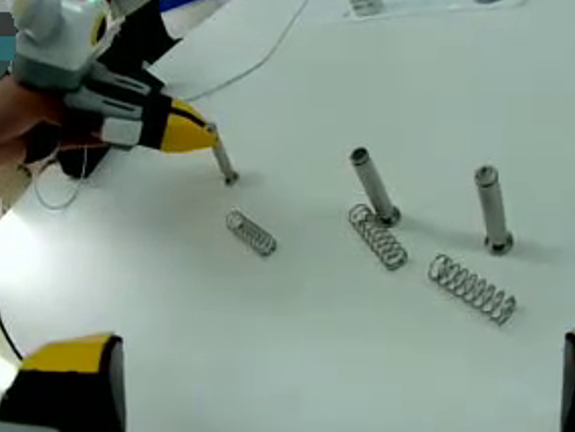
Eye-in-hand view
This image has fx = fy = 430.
What is the distance between the camera and pixel 142,210?

43.1 cm

Given 50 cm, is pixel 168,251 nearer the camera than that? Answer yes or no.

yes

What is the distance between the camera and pixel 224,241?

33.4 cm

